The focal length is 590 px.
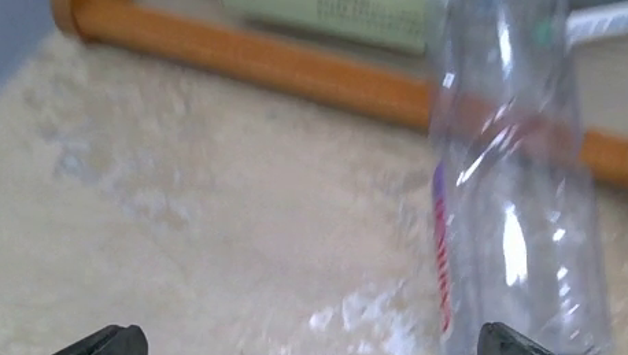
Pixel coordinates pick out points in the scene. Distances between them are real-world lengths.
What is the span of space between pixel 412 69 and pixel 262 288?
0.428 feet

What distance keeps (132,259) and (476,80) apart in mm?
155

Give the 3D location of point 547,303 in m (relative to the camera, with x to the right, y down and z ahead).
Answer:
(0.077, 0.041, 0.188)

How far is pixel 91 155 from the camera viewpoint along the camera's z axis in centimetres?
27.7

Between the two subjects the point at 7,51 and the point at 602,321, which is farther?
the point at 7,51

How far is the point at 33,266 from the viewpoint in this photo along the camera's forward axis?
0.243 meters

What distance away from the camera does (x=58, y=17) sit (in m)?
0.298

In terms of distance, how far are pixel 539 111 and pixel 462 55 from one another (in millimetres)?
37

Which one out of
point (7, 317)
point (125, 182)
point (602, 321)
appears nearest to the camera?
point (602, 321)

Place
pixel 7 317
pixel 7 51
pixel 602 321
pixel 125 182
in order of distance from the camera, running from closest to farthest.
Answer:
pixel 602 321
pixel 7 317
pixel 125 182
pixel 7 51

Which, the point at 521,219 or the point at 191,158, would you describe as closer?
the point at 521,219

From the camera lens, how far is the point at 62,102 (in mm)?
297

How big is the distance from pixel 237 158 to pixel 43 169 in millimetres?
88

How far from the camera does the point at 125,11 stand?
29.9 cm

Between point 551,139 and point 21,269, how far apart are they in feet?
0.698

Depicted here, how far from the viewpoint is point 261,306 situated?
9.18 inches

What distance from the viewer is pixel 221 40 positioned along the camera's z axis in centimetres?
28.9

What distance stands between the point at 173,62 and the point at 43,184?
0.091m

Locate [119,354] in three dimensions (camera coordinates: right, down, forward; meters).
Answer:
(-0.044, 0.040, 0.131)

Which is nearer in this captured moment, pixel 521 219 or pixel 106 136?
pixel 521 219

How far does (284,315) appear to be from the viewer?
231 millimetres

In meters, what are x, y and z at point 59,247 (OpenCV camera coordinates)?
(-0.106, 0.030, 0.249)

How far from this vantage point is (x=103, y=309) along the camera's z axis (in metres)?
0.232
